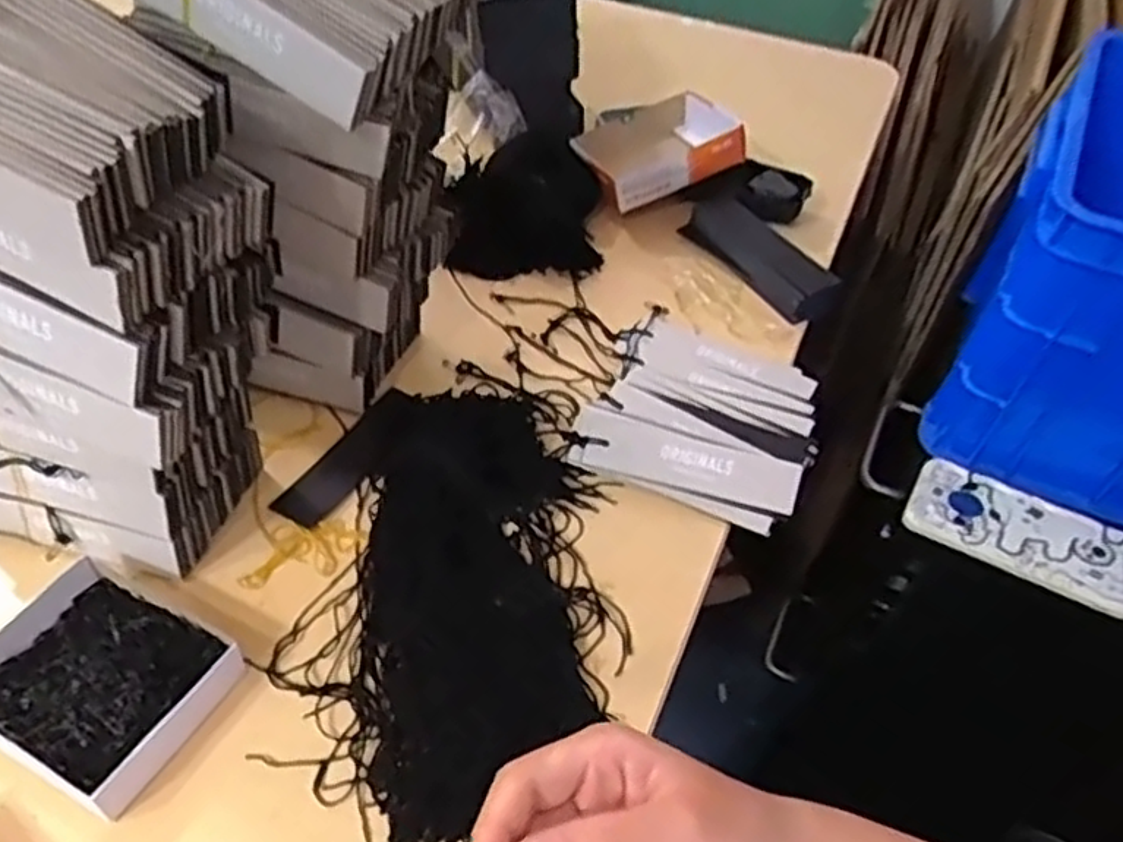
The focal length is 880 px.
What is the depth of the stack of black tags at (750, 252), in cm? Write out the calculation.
Opposite edges: (692, 206), (826, 310)
Actual span ≈ 12.8 cm
Span in pixels = √((826 − 692)² + (310 − 206)²) = 170 px
Distance from the camera = focal length × actual span ÷ span in pixels = 880 × 12.8 ÷ 170 = 66.3 cm
